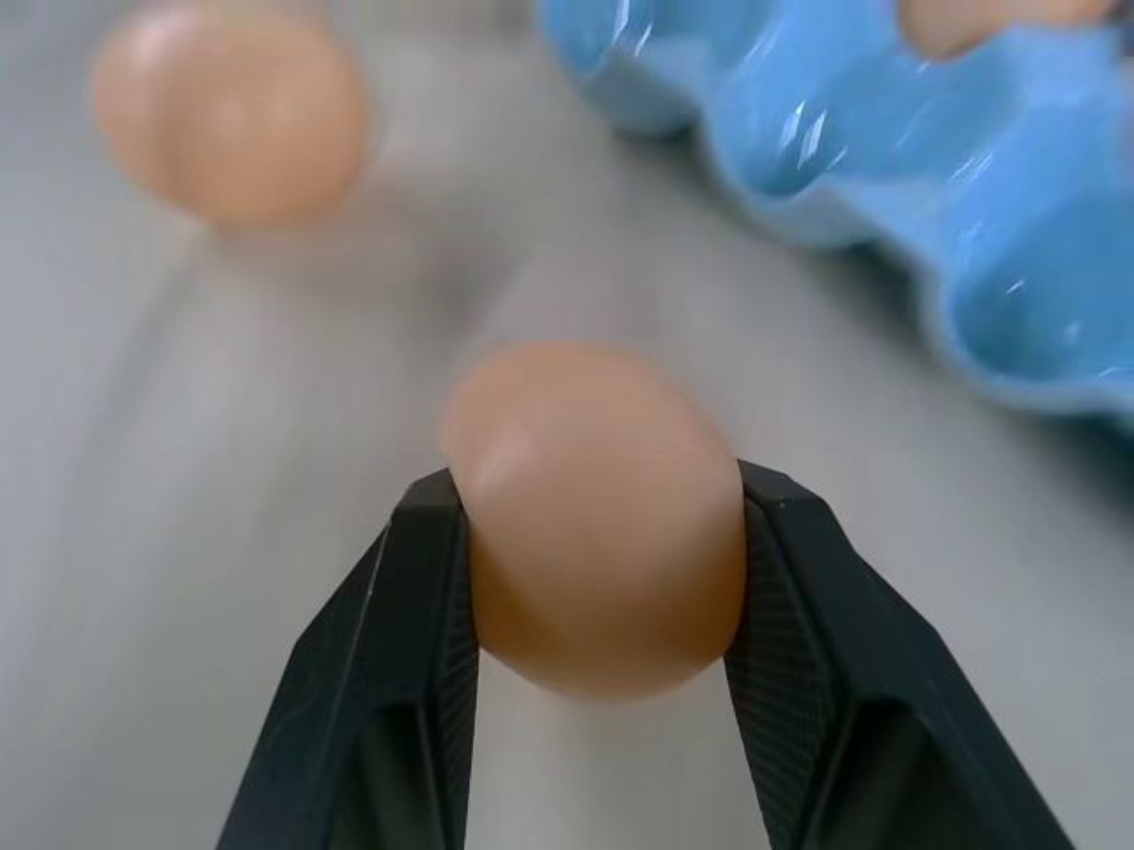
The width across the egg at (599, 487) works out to 30 mm.
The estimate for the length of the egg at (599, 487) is 43 mm.
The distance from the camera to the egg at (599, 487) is 75 mm.
